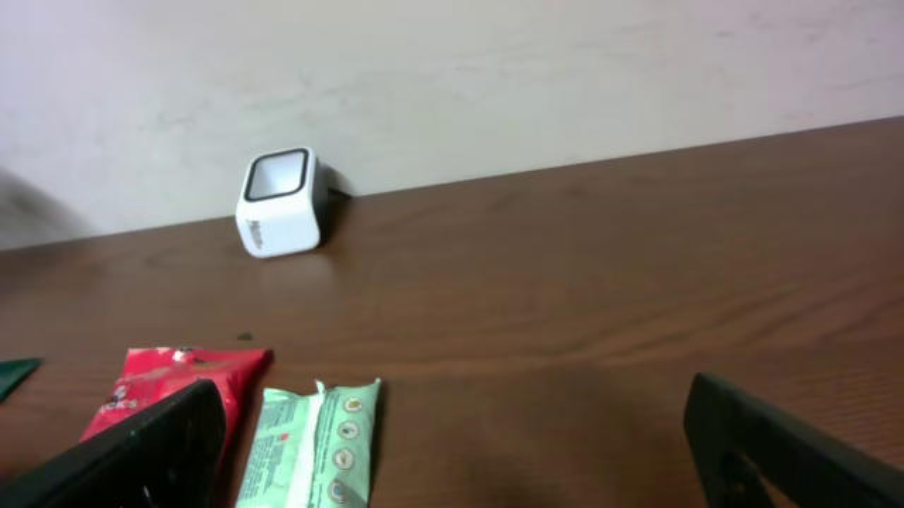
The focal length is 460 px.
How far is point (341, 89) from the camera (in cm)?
56.1
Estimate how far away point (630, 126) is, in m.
0.573
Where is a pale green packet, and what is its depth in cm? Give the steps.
Pixel: (308, 457)
Opposite edges: (253, 443), (370, 443)
Apparent size = 370 - 253 = 117 px
True size ~ 7.0 cm
Depth = focal length * true size / apparent size = 460 * 7.0 / 117 = 27.5 cm
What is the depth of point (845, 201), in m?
0.421
